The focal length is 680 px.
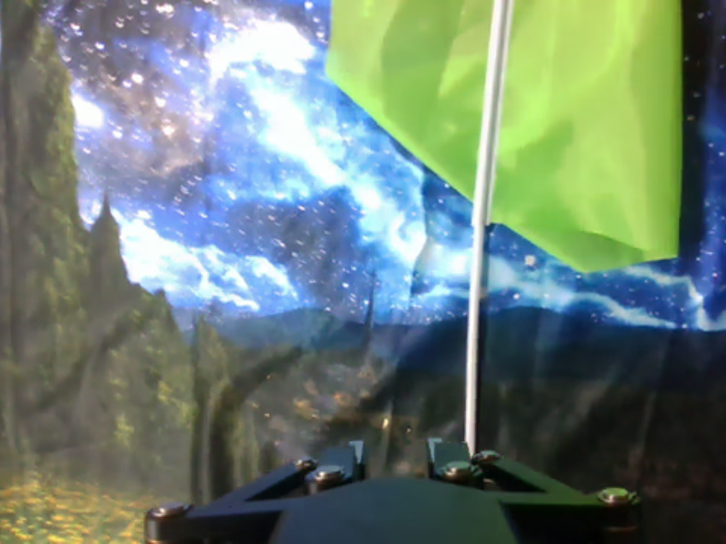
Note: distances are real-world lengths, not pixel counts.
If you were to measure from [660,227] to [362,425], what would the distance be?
0.279 meters

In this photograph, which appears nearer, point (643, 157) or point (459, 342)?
point (643, 157)

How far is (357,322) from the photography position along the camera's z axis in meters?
0.552

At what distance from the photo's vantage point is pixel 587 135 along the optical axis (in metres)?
0.478

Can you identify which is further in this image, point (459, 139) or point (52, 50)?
point (52, 50)

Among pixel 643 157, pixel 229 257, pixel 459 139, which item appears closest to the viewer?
pixel 643 157

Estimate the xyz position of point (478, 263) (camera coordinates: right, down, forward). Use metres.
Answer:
(0.088, -0.006, 0.516)

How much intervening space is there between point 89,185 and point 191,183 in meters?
0.095

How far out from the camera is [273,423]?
588 mm

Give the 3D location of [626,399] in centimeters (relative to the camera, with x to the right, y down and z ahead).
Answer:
(19.7, 9.5, 50.0)

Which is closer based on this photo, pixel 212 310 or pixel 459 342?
pixel 459 342

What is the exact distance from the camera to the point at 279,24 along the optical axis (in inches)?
20.96

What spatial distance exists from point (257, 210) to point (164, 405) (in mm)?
197

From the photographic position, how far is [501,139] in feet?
1.624

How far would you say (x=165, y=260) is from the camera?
1.947 feet

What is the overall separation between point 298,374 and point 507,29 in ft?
1.035

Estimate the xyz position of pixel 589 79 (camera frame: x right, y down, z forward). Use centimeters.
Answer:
(15.9, -13.5, 47.1)

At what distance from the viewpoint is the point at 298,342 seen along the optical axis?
57.0cm

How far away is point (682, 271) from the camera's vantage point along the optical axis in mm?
475

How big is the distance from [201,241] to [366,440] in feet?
0.706

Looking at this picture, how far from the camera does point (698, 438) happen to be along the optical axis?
490 mm

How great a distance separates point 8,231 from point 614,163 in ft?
1.706

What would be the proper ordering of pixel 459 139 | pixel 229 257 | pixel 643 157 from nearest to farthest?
pixel 643 157 → pixel 459 139 → pixel 229 257
